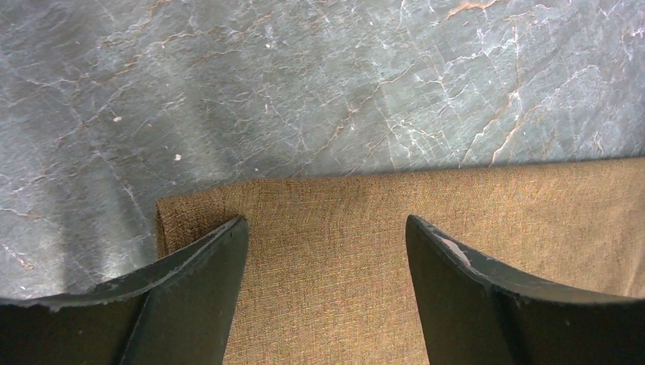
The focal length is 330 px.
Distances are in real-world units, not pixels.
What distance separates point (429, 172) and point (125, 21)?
0.541ft

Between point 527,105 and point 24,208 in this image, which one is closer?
point 24,208

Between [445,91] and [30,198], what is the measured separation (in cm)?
20.3

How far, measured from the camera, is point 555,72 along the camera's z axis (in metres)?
0.241

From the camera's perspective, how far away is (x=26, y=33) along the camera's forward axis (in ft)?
0.367

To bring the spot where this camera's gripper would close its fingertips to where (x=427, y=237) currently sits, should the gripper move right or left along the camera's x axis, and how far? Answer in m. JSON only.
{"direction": "right", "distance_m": 0.037}

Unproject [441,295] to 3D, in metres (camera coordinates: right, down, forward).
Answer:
(0.035, 0.035, 0.102)

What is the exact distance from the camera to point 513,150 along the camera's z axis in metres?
0.229

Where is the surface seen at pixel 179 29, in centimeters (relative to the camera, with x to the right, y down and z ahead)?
(-6.0, -6.2, 13.2)

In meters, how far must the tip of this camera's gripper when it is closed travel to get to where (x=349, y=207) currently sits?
0.028

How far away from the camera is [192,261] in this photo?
0.094m

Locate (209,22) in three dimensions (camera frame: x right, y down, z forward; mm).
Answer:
(-49, -67, 136)

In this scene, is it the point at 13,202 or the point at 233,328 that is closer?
the point at 13,202

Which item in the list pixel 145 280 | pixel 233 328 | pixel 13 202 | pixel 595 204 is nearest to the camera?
pixel 145 280

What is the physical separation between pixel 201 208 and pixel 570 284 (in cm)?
30.5

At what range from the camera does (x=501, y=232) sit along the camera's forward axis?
0.749 ft

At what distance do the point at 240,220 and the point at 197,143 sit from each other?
0.124 feet

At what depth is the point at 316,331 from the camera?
173 mm

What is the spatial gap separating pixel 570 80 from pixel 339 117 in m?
0.203

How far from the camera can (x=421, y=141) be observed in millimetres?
192

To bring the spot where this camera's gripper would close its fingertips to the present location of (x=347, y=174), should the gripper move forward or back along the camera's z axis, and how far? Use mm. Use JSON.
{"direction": "forward", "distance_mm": 24}

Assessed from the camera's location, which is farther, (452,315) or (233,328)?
(233,328)

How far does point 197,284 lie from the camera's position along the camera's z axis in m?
0.094

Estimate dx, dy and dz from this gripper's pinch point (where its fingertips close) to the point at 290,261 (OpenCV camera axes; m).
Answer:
(-0.016, 0.020, 0.013)

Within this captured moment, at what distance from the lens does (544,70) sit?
0.235m

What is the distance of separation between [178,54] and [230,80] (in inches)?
0.87

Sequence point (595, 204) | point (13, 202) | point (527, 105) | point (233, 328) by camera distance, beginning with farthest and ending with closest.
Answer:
1. point (595, 204)
2. point (527, 105)
3. point (233, 328)
4. point (13, 202)
